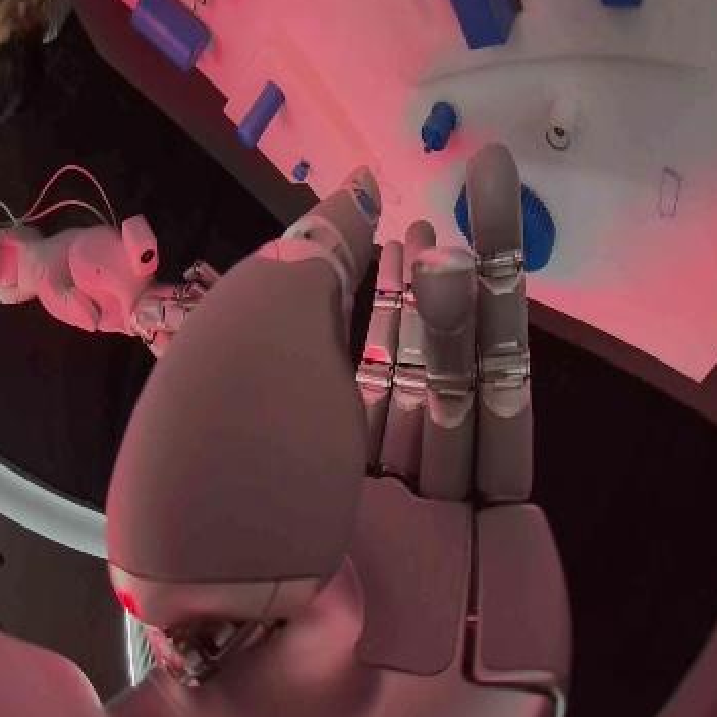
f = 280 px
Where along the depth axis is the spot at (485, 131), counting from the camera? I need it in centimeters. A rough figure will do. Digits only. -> 10
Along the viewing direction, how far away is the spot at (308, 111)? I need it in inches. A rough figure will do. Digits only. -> 6
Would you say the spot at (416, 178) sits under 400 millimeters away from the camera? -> Yep.
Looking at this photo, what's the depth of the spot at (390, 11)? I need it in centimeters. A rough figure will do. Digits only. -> 7
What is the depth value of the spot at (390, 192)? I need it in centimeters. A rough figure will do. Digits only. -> 21
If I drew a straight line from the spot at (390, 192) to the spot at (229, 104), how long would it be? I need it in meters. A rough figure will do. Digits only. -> 0.18
